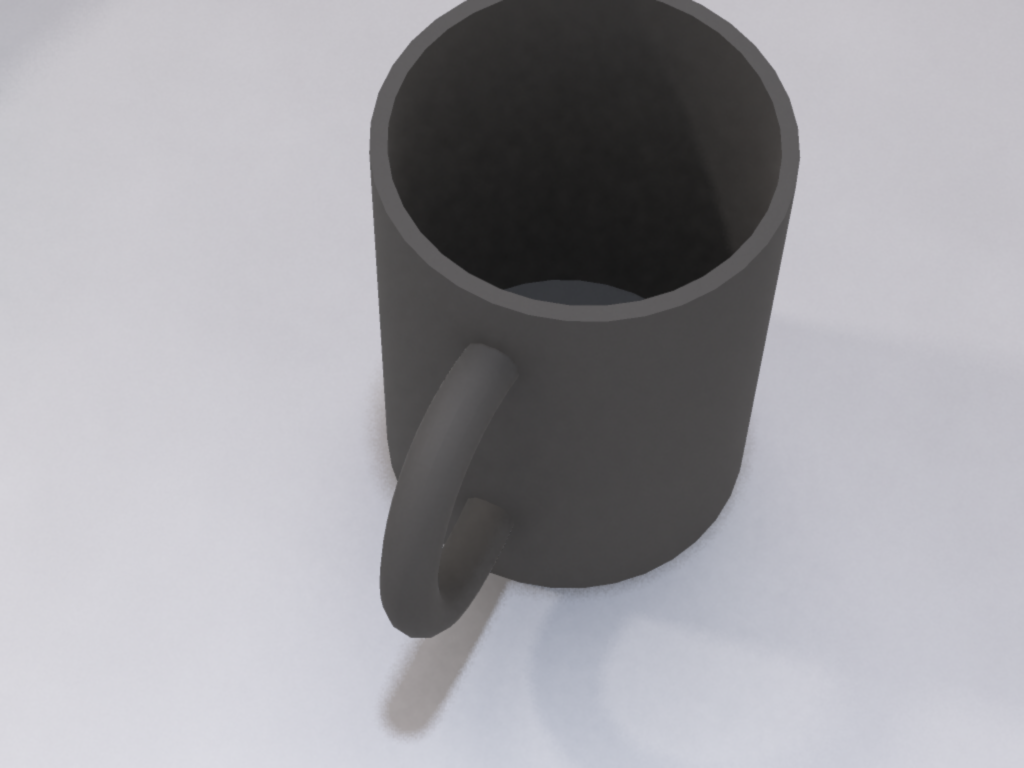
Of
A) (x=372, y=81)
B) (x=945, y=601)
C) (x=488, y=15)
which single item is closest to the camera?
(x=488, y=15)

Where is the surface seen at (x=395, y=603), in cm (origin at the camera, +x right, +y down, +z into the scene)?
(-1.9, 3.7, 39.9)

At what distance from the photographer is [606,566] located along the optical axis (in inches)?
17.92

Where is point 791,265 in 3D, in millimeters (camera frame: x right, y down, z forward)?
(58, -25, 501)

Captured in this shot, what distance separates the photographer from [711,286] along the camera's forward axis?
15.09 inches

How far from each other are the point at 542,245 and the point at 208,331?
2.79 inches

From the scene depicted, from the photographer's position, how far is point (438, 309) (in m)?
0.394

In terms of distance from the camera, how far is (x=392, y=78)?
15.91 inches

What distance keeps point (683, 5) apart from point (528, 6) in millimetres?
27

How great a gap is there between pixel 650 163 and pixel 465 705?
0.108 meters

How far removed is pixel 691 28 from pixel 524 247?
0.263 feet

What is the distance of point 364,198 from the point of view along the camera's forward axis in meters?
0.508

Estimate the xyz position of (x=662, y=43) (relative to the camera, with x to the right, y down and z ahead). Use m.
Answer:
(0.027, -0.060, 0.422)

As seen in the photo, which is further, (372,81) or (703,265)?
(372,81)

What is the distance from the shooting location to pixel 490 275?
1.591 feet

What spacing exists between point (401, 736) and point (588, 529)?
0.171 feet

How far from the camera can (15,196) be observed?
1.664 ft

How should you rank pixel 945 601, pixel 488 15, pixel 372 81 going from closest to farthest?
pixel 488 15
pixel 945 601
pixel 372 81

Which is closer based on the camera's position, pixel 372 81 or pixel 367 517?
pixel 367 517

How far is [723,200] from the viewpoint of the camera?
443 mm

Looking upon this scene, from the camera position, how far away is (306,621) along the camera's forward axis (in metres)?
0.457

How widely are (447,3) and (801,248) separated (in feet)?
0.327

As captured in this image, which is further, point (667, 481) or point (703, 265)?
point (703, 265)
